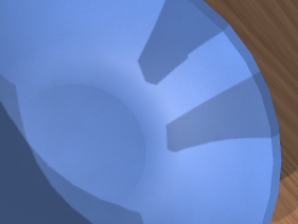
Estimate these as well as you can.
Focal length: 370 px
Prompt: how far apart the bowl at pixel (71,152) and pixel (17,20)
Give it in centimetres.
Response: 6.2

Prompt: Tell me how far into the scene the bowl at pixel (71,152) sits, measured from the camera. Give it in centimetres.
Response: 16.9

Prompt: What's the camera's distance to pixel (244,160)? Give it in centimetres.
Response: 15.2

